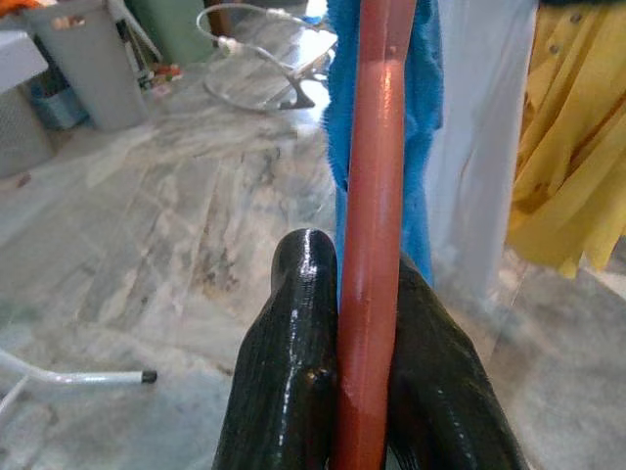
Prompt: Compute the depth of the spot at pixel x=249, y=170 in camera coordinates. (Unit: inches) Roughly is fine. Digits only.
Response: 57

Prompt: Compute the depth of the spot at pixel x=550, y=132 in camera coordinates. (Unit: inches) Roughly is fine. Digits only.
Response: 26

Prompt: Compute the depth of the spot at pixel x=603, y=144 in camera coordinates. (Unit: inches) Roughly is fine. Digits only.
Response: 25

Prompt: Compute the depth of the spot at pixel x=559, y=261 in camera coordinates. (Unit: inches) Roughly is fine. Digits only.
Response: 32

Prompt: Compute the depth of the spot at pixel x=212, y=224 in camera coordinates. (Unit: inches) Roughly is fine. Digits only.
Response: 49

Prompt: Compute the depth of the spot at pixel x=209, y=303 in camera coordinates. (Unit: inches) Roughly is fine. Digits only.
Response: 41

